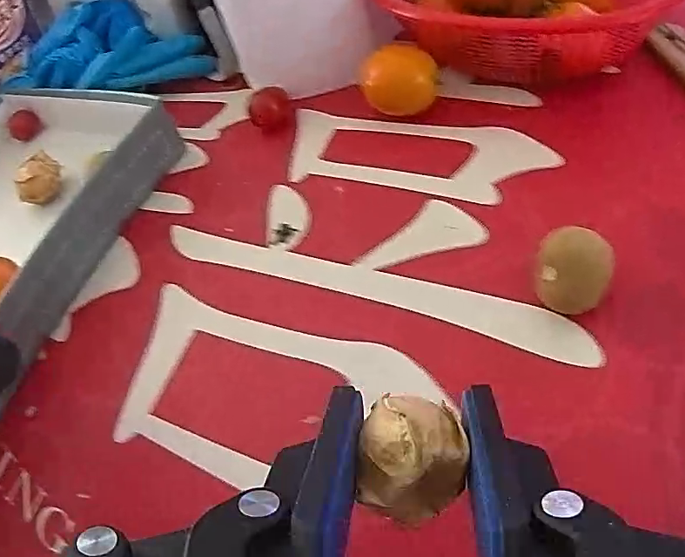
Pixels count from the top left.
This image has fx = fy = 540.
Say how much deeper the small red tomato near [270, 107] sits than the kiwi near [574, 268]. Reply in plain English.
Close to 10.0 centimeters.
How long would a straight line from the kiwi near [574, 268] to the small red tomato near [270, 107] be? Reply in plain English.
Best guess: 16.8 centimeters.
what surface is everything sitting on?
A red surface printed with large off-white characters.
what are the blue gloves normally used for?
Protecting hands and keeping them clean
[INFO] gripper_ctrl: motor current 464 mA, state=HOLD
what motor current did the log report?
The log reported a motor current of 464 mA.
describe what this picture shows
A gripper holds a round, tan, papery-skinned item above a red printed surface with some fruit, a tray, a red basket and blue gloves around it.
